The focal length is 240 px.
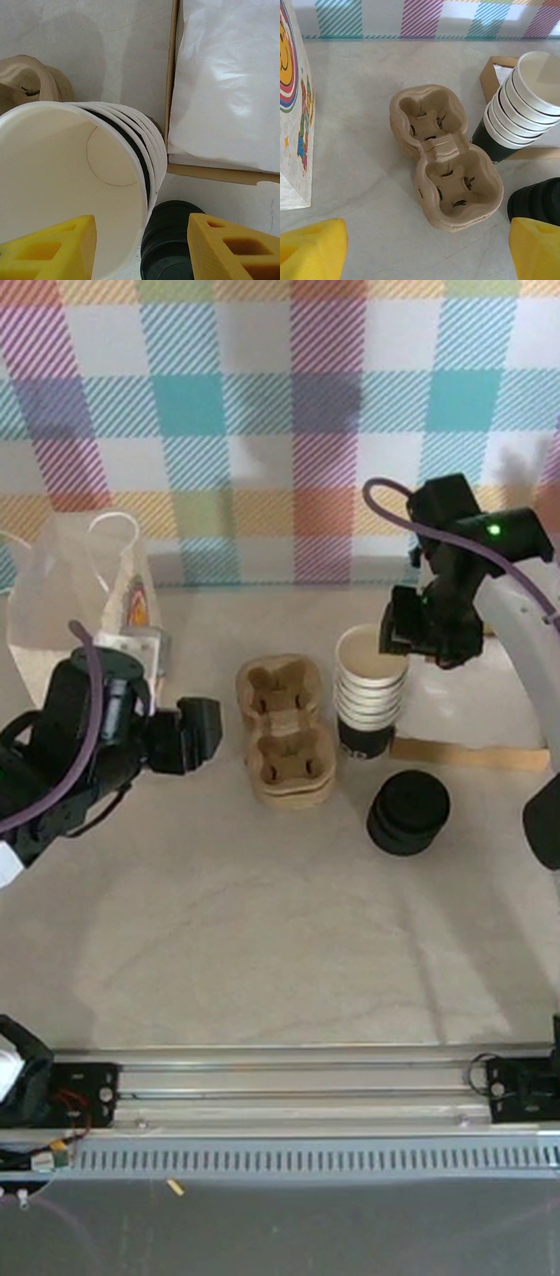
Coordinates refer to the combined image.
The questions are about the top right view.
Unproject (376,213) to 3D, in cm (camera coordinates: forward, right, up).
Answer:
(35.8, -6.4, -10.9)

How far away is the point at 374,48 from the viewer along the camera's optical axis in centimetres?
51.9

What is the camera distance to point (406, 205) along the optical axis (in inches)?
14.65

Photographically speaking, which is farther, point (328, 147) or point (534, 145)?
point (534, 145)

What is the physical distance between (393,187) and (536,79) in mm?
255

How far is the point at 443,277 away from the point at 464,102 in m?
0.32

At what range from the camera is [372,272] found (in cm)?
32.0

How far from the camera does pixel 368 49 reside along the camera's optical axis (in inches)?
20.24

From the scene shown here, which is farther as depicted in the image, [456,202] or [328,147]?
[328,147]

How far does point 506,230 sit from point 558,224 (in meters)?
0.09

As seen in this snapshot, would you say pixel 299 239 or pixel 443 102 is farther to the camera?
pixel 443 102

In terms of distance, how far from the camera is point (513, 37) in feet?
2.17

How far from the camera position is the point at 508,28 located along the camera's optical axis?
2.068 ft

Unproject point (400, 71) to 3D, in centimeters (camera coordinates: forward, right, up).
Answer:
(50.1, -3.9, 14.1)

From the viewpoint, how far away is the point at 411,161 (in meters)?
0.41

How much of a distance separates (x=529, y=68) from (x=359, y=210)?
0.30 meters

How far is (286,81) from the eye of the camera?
243 millimetres
